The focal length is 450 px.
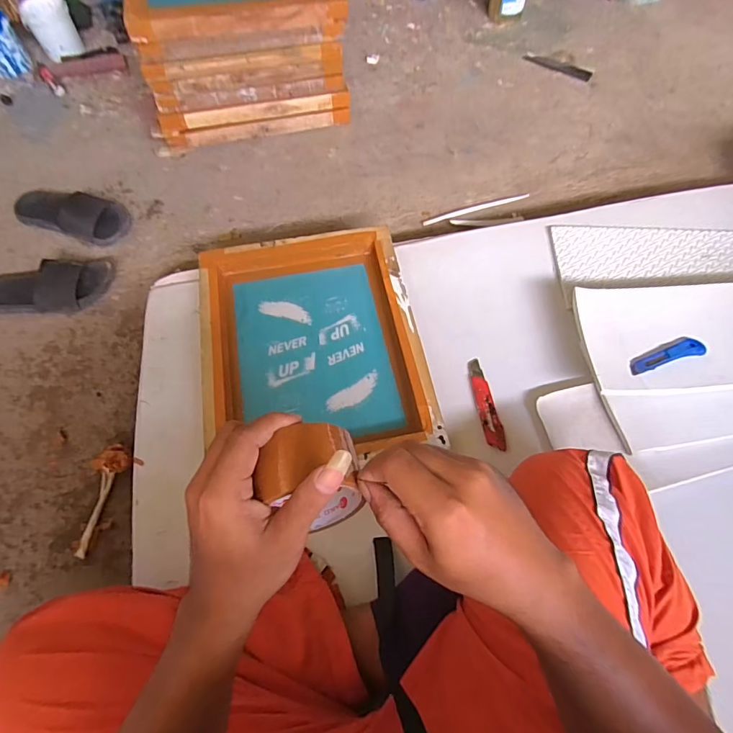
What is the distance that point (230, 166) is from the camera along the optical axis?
1092mm

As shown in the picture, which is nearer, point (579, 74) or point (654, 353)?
point (654, 353)

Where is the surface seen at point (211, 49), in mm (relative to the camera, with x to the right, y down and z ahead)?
(-323, -659, 930)

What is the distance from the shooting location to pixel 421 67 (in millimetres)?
1250

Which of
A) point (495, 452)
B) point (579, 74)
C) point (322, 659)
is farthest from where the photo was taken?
point (579, 74)

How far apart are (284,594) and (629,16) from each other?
5.709 feet

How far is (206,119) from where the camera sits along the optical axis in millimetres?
1054

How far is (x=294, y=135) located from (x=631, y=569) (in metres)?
1.132

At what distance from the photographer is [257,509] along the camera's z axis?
29.4cm

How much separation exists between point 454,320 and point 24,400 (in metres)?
0.807

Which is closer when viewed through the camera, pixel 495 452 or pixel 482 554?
pixel 482 554

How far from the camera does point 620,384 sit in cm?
69.6

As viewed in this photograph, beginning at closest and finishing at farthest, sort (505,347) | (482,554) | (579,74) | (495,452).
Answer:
(482,554) < (495,452) < (505,347) < (579,74)

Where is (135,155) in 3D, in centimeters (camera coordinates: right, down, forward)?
(-56.9, -51.8, 109.9)

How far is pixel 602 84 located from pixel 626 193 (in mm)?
384

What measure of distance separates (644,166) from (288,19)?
87.2cm

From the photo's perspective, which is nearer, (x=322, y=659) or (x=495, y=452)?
(x=322, y=659)

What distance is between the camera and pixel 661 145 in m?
1.096

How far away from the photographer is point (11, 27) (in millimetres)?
1145

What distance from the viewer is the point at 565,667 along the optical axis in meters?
0.278

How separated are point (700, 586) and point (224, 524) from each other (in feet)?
2.344

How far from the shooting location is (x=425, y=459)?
0.934ft

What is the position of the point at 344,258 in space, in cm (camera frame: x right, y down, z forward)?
(-4.3, -21.0, 87.2)
